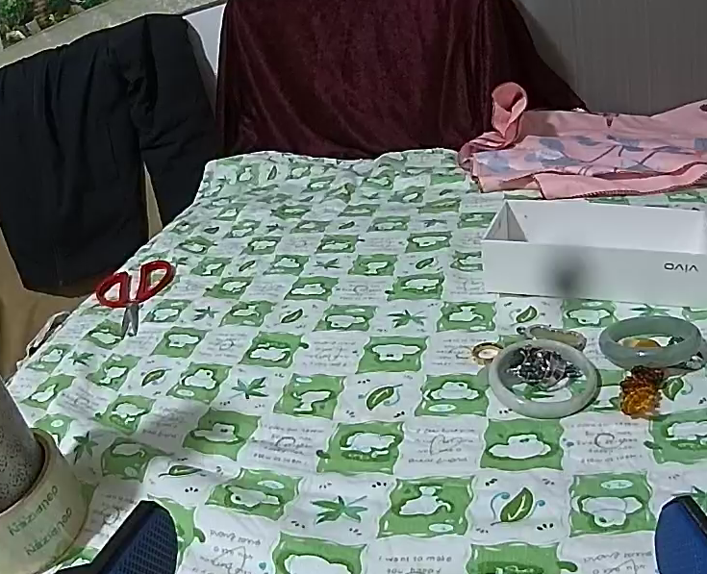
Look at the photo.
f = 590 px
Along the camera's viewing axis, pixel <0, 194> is 101.9 cm out.
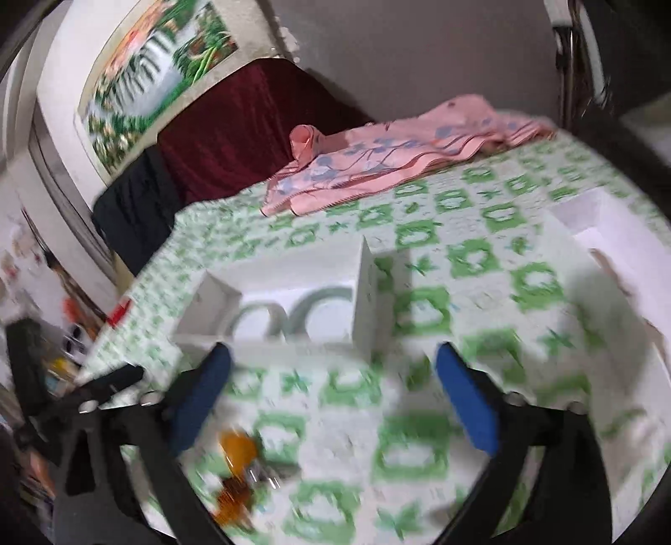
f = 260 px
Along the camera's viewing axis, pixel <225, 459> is 13.7 cm out.
